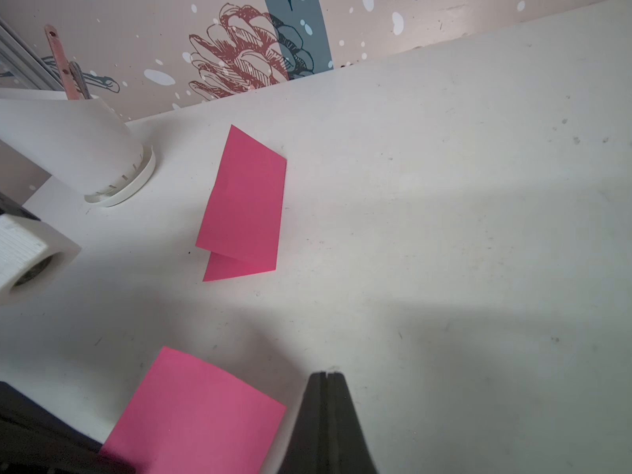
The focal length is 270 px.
### Find the depth of the spot at column 224, row 403. Use centimeters. Answer in a sentence.
It's roughly 14.3 centimeters from the lens.

### Is the spot at column 151, row 451 more distant from the camera than 8.4 centimeters? Reply YES or NO.
YES

### how far apart the spot at column 516, row 203 and the spot at column 352, row 317
Use centimeters. Tell me briefly.
Roughly 15.1 centimeters in a straight line.

### how about the spot at column 516, row 203, is it farther than 15 centimeters from the camera
Reply YES or NO.
YES

### closer to camera: the spot at column 352, row 317 or the spot at column 142, row 40? Answer in a sentence.
That's the spot at column 352, row 317.

### What's the camera depth reading for the spot at column 410, row 324? Use centimeters. Answer in a sentence.
The depth is 17.9 centimeters.

